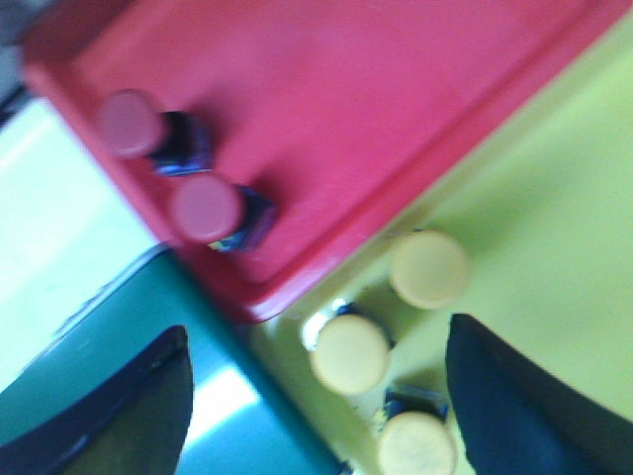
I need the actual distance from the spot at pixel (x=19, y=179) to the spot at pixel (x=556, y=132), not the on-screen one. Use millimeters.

372 mm

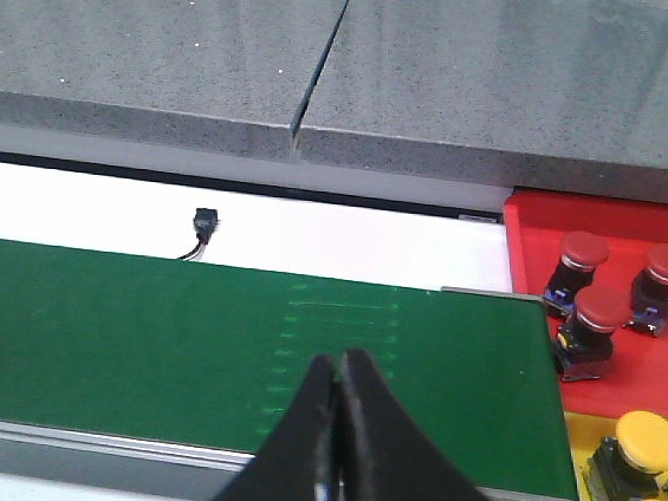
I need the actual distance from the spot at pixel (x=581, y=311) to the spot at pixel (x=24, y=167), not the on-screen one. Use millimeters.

590 mm

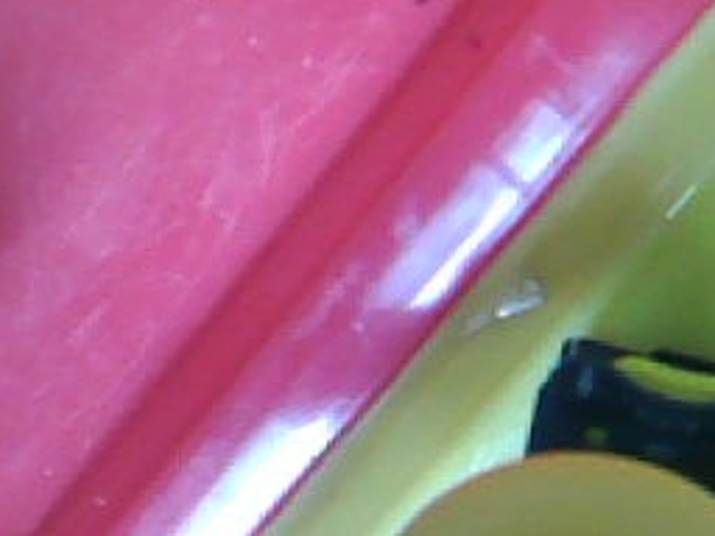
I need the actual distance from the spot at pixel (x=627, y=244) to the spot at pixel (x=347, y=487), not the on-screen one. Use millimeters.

48 mm

